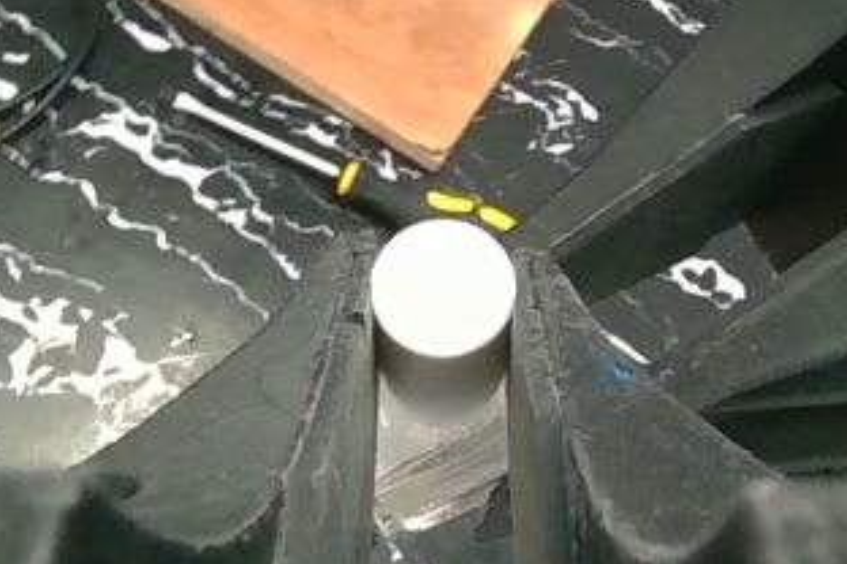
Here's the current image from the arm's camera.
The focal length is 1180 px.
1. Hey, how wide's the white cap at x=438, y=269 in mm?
16 millimetres.
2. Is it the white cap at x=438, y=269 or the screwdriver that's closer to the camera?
The white cap.
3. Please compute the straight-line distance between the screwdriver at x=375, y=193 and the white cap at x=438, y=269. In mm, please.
444 millimetres.
